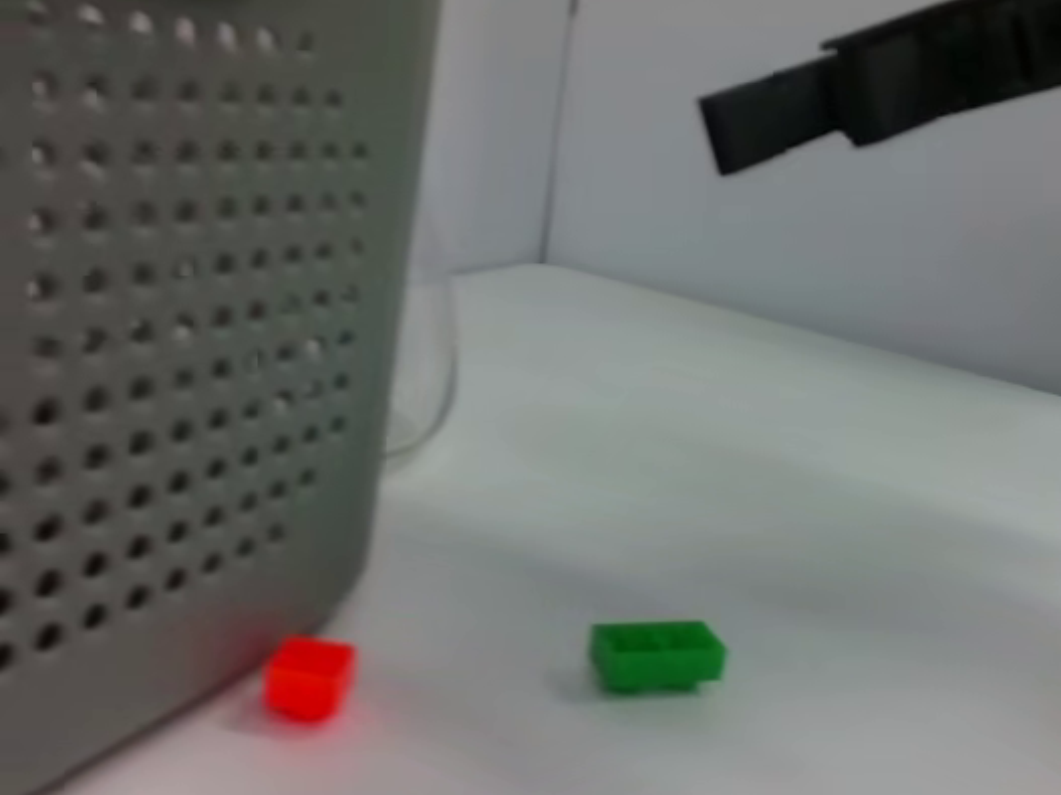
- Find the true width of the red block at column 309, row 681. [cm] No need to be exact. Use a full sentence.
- The real-world width of the red block at column 309, row 681 is close to 2 cm.
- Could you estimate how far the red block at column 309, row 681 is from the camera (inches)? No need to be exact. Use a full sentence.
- Measured from the camera, the red block at column 309, row 681 is 10 in away.
